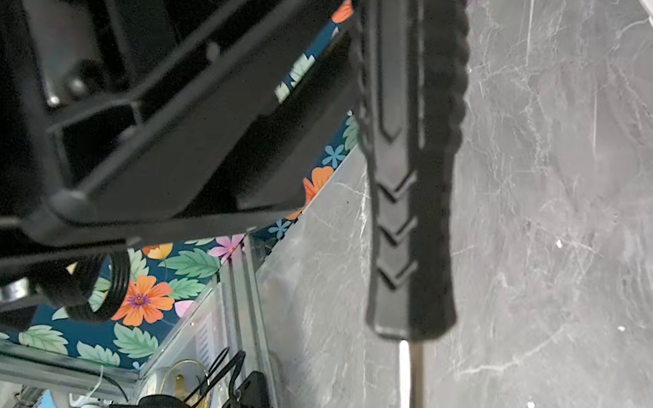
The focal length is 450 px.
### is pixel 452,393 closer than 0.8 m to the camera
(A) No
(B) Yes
(B)

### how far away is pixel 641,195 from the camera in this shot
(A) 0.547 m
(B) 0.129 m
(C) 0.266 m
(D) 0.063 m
(C)

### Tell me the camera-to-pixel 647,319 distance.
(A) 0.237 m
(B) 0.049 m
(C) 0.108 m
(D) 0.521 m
(A)

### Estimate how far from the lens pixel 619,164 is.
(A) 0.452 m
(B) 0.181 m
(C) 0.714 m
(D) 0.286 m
(D)

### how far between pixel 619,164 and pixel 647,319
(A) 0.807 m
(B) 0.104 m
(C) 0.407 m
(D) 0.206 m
(B)

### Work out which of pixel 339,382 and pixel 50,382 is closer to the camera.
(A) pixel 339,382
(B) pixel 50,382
(A)

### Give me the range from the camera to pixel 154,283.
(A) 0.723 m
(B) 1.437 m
(A)

